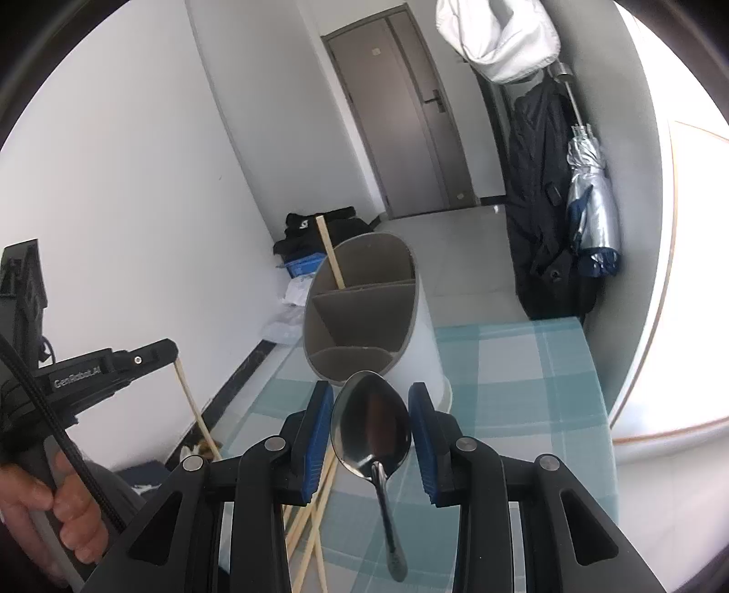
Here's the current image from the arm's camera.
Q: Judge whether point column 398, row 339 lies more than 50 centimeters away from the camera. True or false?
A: false
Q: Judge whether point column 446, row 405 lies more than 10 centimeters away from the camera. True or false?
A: true
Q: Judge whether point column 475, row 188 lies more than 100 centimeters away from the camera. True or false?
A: true
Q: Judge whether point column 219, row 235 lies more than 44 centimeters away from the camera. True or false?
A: true
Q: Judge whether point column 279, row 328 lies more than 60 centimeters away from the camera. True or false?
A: true
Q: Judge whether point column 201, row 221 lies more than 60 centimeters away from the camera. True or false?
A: true
